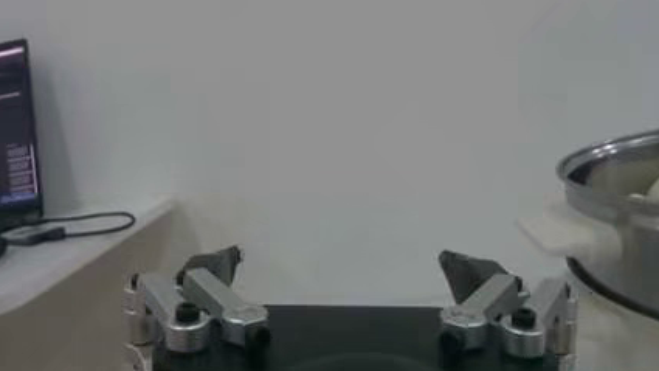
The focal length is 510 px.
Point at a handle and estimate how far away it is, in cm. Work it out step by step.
Pixel: (562, 230)
Edges: (531, 215), (617, 258)
Span in pixels = √((617 - 531)² + (258 - 215)²) = 96 px
Actual span ≈ 6.8 cm
Distance from the camera = focal length × actual span / span in pixels = 510 × 6.8 / 96 = 36.1 cm
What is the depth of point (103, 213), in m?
0.652
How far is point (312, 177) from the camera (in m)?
0.705
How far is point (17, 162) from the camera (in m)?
0.721
